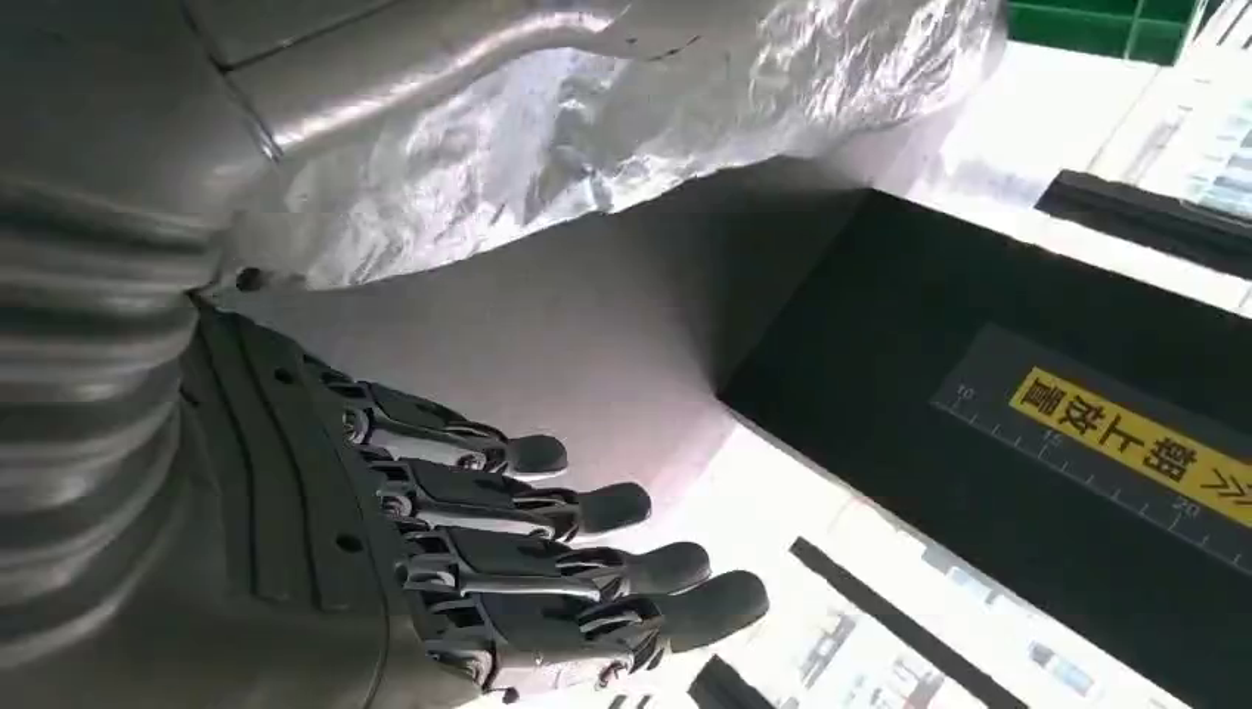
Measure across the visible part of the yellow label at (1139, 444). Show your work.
Real size ≈ 2.2 cm
Opposite edges: (1128, 467), (1151, 421)
Size in pixels = sqrt((1151 - 1128)^2 + (467 - 421)^2) = 51 px
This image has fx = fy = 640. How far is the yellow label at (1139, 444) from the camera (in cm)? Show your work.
Distance from the camera = focal length * real size / size in pixels = 640 * 2.2 / 51 = 27.6 cm
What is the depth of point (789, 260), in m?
0.34
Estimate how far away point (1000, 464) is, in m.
0.28
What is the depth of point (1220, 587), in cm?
23.5
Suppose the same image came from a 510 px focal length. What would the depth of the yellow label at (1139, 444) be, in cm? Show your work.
Distance from the camera = focal length * real size / size in pixels = 510 * 2.2 / 51 = 22.0 cm
